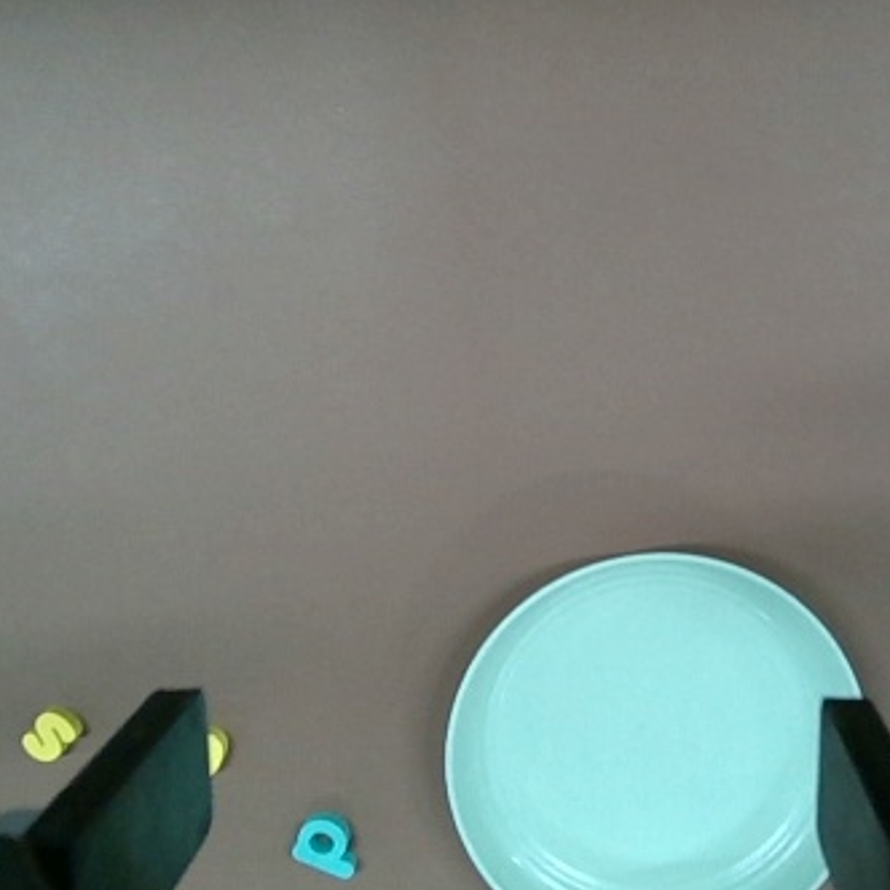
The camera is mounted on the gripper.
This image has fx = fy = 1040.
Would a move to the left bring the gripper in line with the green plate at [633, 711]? no
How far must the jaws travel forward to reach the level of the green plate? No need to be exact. 32 centimetres
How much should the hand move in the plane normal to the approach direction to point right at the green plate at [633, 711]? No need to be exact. 3 centimetres to the right, 16 centimetres down
